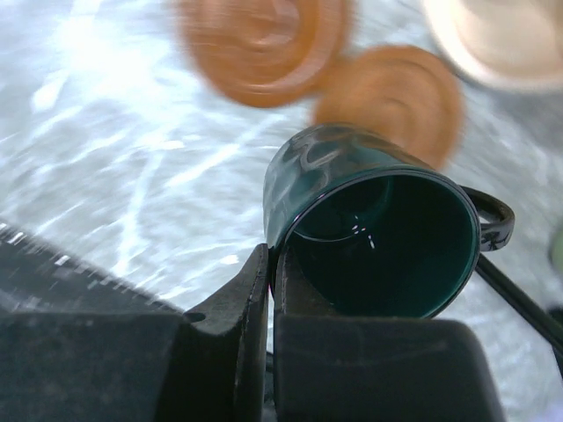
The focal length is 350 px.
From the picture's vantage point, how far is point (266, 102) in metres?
0.234

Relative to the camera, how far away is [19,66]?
0.733 ft

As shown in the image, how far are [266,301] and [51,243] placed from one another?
0.272 m

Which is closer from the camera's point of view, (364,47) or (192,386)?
(192,386)

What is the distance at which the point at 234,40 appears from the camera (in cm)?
21.8

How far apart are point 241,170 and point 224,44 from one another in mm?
88

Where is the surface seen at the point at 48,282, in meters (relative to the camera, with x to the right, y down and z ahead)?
(-0.207, 0.063, 0.295)

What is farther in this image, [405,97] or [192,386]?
[405,97]

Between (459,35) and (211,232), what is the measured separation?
0.740ft

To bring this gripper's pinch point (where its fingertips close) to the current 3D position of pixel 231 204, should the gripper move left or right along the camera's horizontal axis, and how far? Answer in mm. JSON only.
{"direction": "left", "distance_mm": 39}

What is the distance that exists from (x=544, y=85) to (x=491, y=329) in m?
0.241

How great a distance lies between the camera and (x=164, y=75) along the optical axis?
0.755 ft

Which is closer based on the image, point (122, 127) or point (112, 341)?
point (112, 341)

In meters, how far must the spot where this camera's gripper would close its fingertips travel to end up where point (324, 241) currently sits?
0.066

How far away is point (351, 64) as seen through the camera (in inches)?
8.88

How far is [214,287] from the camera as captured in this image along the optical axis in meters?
0.308

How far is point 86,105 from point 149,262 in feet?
0.434

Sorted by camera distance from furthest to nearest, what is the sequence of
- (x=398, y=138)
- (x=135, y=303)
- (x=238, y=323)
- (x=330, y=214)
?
(x=135, y=303)
(x=398, y=138)
(x=330, y=214)
(x=238, y=323)

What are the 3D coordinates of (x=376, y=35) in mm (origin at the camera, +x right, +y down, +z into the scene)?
(58, -114, 226)

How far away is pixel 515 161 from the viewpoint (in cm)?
27.1

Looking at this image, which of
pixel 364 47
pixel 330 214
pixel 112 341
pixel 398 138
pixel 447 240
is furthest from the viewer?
pixel 398 138

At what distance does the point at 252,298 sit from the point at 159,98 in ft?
0.642

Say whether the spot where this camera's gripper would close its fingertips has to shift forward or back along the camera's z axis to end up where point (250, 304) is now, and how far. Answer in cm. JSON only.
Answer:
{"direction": "back", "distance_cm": 6.6}

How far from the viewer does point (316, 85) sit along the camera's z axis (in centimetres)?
22.9

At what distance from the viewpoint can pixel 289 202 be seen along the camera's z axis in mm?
133

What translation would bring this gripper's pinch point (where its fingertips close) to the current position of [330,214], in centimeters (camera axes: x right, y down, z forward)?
(3.0, -1.6, 5.8)

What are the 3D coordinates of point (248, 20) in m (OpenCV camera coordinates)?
(-0.025, -0.117, 0.214)
